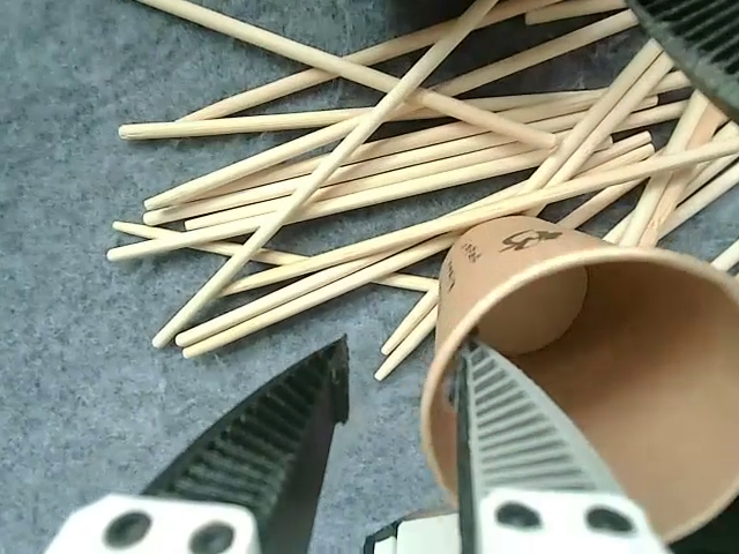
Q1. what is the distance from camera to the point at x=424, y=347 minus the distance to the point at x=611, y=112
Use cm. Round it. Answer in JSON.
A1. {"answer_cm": 4}

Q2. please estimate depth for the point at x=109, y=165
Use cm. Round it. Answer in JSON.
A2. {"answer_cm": 21}

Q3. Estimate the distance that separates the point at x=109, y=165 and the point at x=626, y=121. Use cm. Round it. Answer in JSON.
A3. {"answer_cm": 19}

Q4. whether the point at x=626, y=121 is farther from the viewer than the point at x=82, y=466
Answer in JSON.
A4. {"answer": false}

